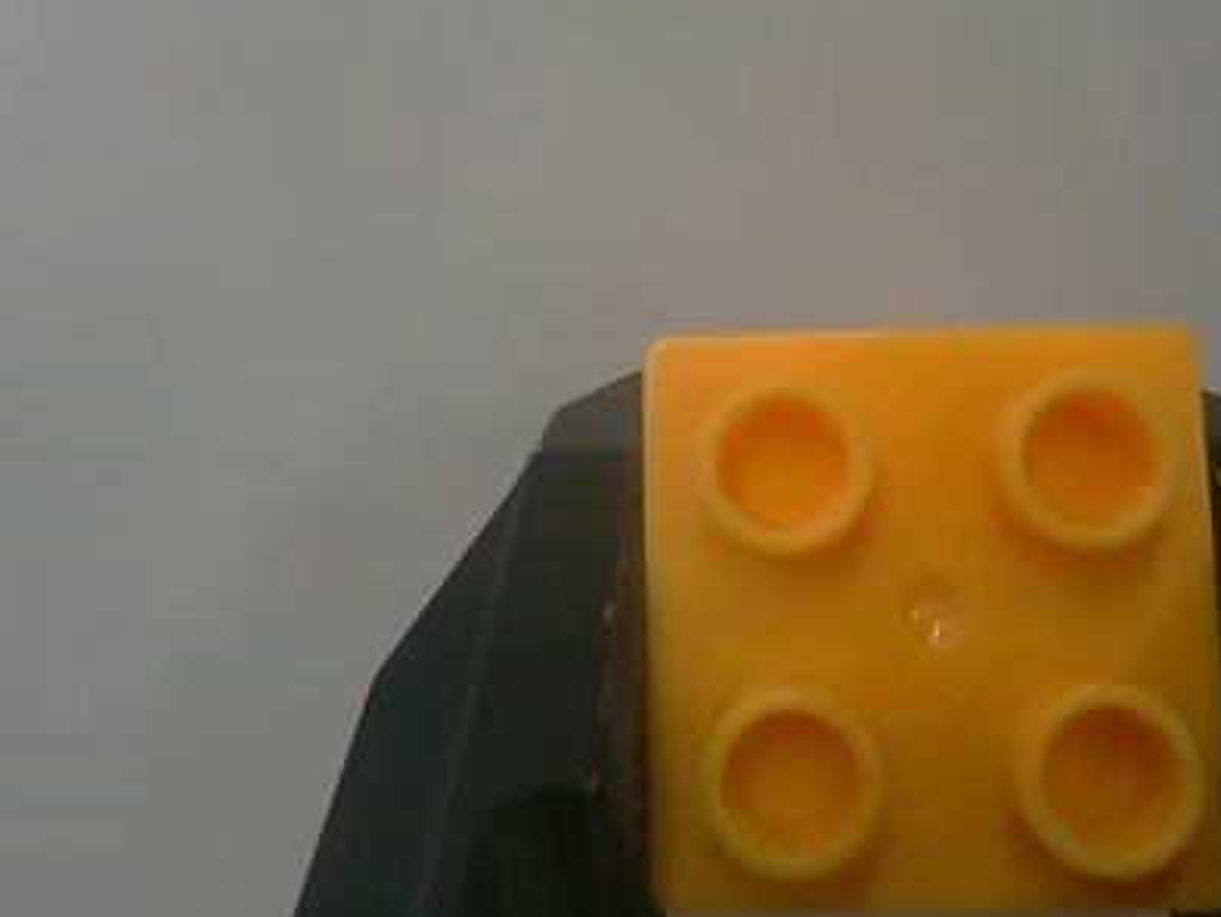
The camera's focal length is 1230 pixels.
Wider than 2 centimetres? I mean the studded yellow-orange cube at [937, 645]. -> yes
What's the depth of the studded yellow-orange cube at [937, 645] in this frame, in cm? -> 7 centimetres
